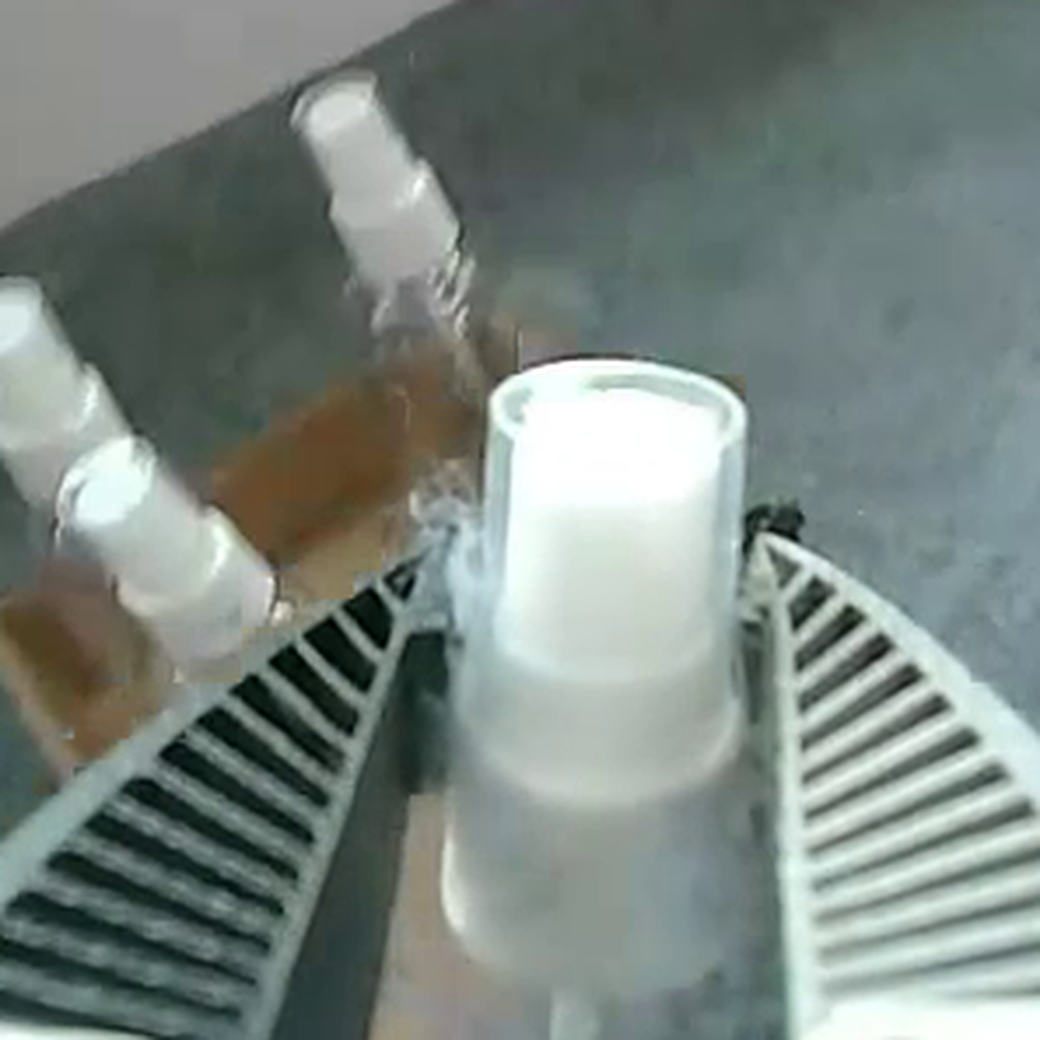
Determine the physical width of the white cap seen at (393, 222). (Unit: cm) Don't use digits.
two centimetres
